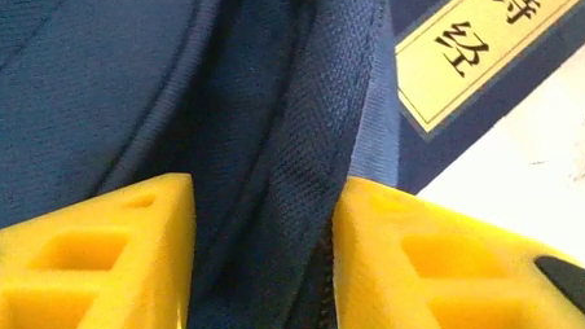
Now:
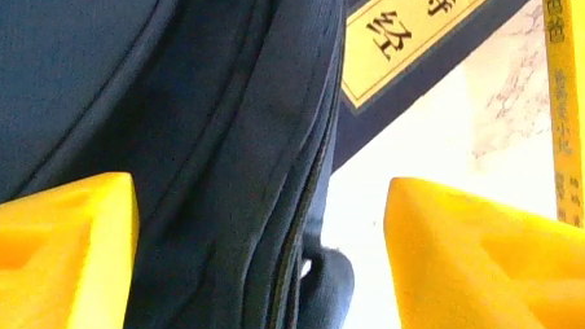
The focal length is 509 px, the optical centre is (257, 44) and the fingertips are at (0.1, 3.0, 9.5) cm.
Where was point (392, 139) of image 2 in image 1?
[472, 163]
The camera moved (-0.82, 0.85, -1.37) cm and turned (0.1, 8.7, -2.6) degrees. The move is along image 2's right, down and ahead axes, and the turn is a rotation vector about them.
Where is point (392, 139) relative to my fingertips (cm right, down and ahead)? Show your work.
In image 1: (472, 163)
Lens distortion: small
Without the rotation = (472, 163) rotated by (-0.1, -8.7, 2.6) degrees = (381, 166)
Parallax in y = 166 − 139 = 27 px
Pixels from centre = 166 − 44 = 122 px
Depth = (focal length × move down − pixels from centre × move ahead) / parallax = (509 × 0.85 − 122 × (-1.37)) / 27 = (432.65 − (-167.14)) / 27 = 599.79 / 27 = 22.2 cm
Right of the camera = (x − centre x) × depth / focal length = (392 − 257) × 22.2 / 509 = 5.9 cm
Down from the camera = (y − centre y) × depth / focal length = (139 − 44) × 22.2 / 509 = 4.1 cm
From the fingertips = (right, down, depth) − fingertips = (5.9, 4.1, 22.2) − (0.1, 3.0, 9.5) = (5.8, 1.1, 12.7) cm
If I closed now, would that point be between the fingertips? no
